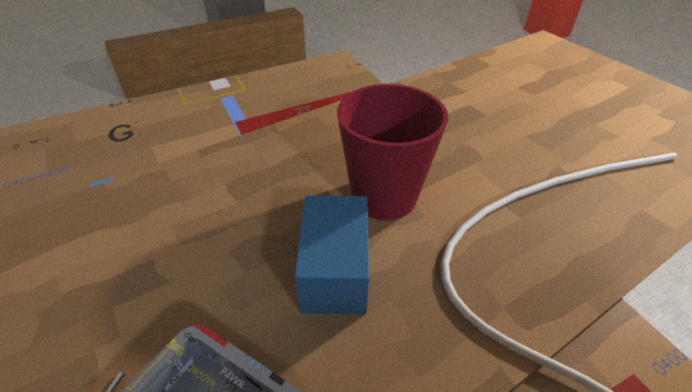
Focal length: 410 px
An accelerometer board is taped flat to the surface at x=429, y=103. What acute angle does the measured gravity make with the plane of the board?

Roughly 9 deg.

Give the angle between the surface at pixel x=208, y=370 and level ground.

Roughly 0 deg.

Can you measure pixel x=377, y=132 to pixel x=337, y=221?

Roughly 93mm.

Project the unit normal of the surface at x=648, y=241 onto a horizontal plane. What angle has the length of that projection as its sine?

Roughly 0 deg.

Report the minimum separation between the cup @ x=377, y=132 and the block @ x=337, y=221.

Roughly 11mm.

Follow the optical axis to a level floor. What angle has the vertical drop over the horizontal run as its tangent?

Roughly 45 deg.

